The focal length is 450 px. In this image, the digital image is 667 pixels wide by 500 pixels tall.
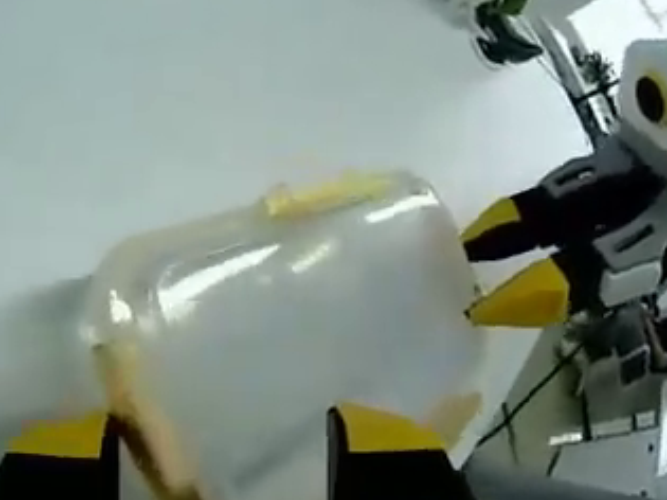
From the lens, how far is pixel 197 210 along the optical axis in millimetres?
202

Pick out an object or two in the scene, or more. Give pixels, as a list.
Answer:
- clear container (289,348)

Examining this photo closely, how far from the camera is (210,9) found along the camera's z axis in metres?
0.244

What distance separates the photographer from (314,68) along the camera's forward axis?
0.969 ft

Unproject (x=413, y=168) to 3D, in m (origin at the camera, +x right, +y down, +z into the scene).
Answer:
(0.064, -0.062, 0.344)

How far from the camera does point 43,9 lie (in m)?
0.165

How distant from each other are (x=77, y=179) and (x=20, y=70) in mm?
60

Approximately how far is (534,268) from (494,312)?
1.07 inches

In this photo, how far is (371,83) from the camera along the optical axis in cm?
34.1

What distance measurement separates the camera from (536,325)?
0.187 meters

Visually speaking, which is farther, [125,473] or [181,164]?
[181,164]

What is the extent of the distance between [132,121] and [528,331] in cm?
39.6

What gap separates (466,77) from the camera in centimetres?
50.7

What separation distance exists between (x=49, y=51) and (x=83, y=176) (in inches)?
2.67

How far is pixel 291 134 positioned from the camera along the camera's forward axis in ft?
0.852

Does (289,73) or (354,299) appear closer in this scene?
(354,299)

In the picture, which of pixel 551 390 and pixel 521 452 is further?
pixel 551 390

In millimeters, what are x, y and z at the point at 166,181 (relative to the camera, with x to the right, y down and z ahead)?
(-76, -31, 193)
